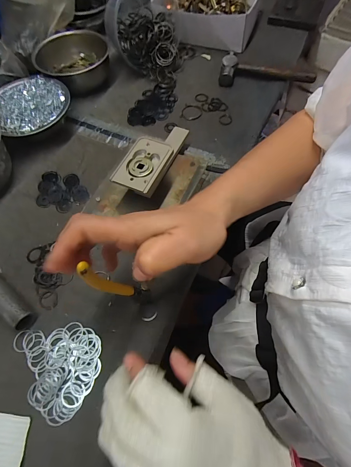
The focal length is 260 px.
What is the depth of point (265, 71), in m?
0.45
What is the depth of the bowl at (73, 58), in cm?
47.8
